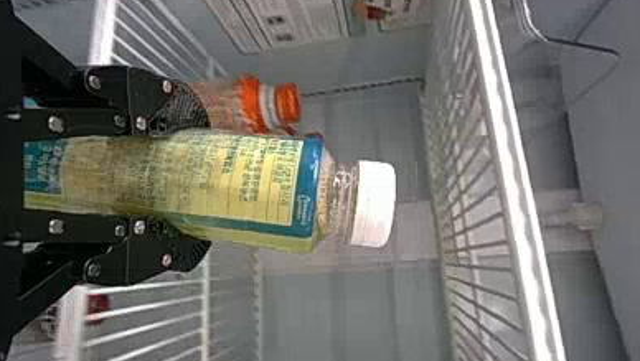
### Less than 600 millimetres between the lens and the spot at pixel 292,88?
Yep

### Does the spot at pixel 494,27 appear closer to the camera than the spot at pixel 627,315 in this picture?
Yep

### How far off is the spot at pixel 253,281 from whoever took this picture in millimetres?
564 millimetres

